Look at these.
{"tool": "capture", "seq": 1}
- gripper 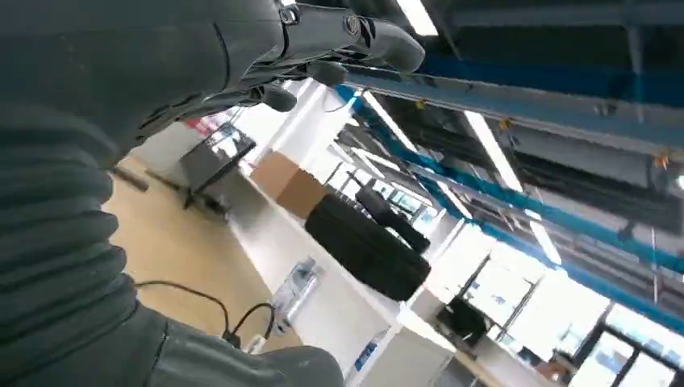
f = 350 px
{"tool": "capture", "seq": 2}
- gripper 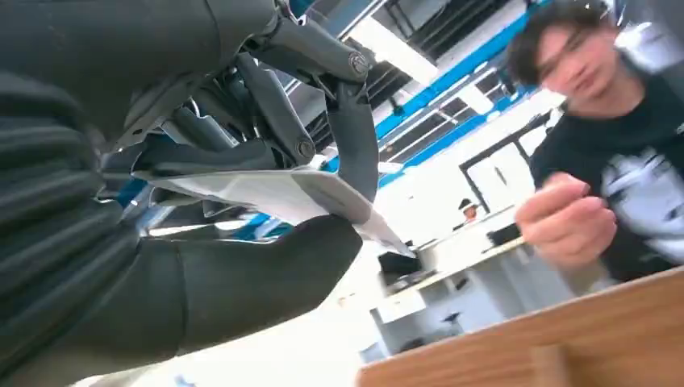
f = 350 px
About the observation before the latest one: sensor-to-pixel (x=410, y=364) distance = 0.580 metres.
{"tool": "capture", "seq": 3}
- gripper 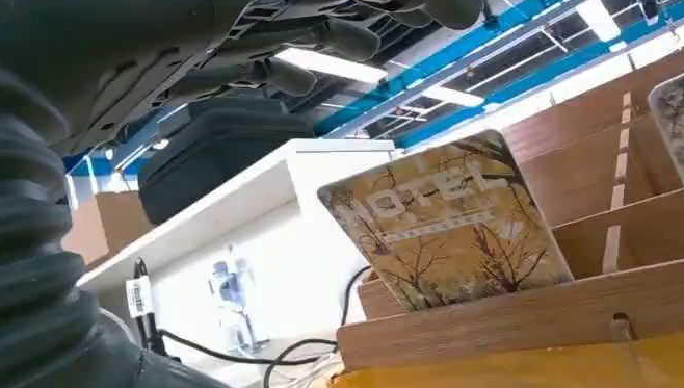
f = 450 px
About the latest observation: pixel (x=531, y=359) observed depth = 0.109 metres.
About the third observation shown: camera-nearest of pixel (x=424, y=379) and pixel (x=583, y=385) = Pixel (x=583, y=385).
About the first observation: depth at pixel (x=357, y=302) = 0.835 metres.
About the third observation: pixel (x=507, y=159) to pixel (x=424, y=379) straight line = 0.074 metres.
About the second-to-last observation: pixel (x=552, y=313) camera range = 0.132 metres.
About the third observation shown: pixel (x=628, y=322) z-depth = 0.092 metres.
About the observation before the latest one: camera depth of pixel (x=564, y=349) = 0.126 metres.
